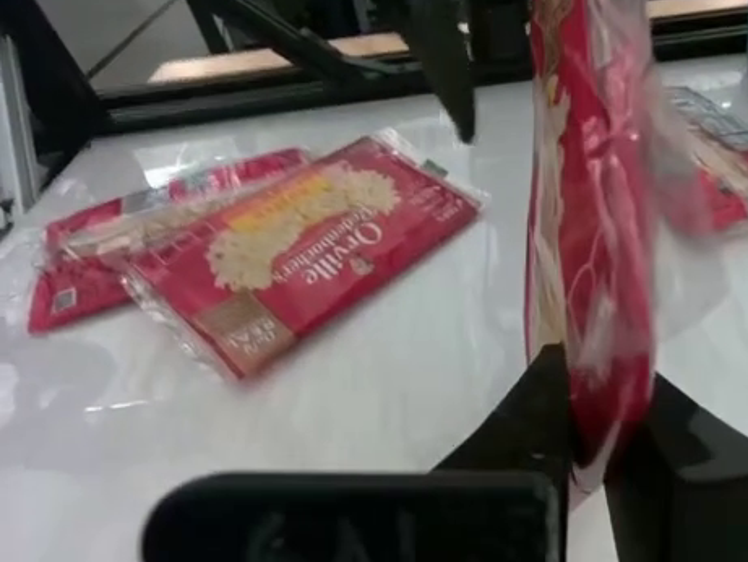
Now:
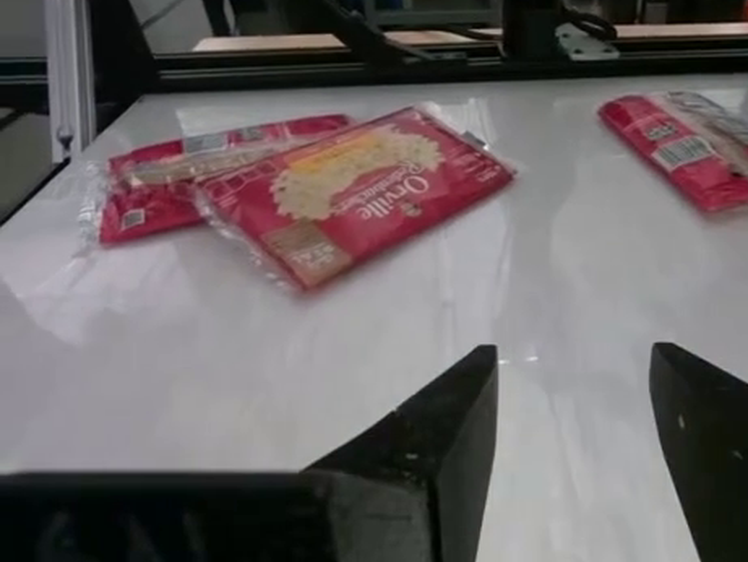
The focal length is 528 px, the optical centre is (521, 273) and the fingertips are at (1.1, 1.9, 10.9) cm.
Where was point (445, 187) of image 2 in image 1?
[400, 233]
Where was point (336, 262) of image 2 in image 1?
[277, 341]
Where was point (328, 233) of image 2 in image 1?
[269, 305]
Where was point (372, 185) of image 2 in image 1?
[319, 240]
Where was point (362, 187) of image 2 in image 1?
[308, 243]
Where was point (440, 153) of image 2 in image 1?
[396, 191]
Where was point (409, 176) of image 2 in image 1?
[361, 223]
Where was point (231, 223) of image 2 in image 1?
[162, 303]
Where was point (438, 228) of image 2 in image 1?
[395, 282]
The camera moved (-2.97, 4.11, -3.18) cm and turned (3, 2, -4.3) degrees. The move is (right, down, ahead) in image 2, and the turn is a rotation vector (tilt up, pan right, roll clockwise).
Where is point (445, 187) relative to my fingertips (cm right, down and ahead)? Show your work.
Match in image 1: (400, 233)
Lens distortion: small
With the camera's turn undone = (400, 233) rotated by (-3, -2, 4.3) degrees = (383, 251)
Shift in y = 251 − 187 = 64 px
Pixels from centre = 251 − 273 = -22 px
Depth = (focal length × move down − pixels from centre × move ahead) / shift = (528 × 4.11 − (-22) × (-3.18)) / 64 = (2170.08 − 69.96) / 64 = 2100.12 / 64 = 32.8 cm
Right of the camera = (x − centre x) × depth / focal length = (445 − 521) × 32.8 / 528 = -4.7 cm
Down from the camera = (y − centre y) × depth / focal length = (187 − 273) × 32.8 / 528 = -5.3 cm
From the fingertips = (right, down, depth) − fingertips = (-4.7, -5.3, 32.8) − (1.1, 1.9, 10.9) = (-5.8, -7.2, 21.9) cm
Between the fingers? no
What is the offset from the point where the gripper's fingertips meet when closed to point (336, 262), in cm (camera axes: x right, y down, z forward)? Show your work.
Match in image 1: (277, 341)
Lens distortion: small
With the camera's turn undone = (277, 341) rotated by (-3, -2, 4.3) degrees = (247, 351)
Shift in x = 247 − 336 = -89 px
Pixels from centre = 247 − 521 = -274 px
Depth = (focal length × move right − pixels from centre × move ahead) / shift = (528 × (-2.97) − (-274) × (-3.18)) / (-89) = (-1568.16 − 871.32) / (-89) = -2439.48 / (-89) = 27.4 cm
Right of the camera = (x − centre x) × depth / focal length = (336 − 521) × 27.4 / 528 = -9.6 cm
Down from the camera = (y − centre y) × depth / focal length = (262 − 273) × 27.4 / 528 = -0.6 cm
From the fingertips = (right, down, depth) − fingertips = (-9.6, -0.6, 27.4) − (1.1, 1.9, 10.9) = (-10.7, -2.5, 16.5) cm
Between the fingers? no
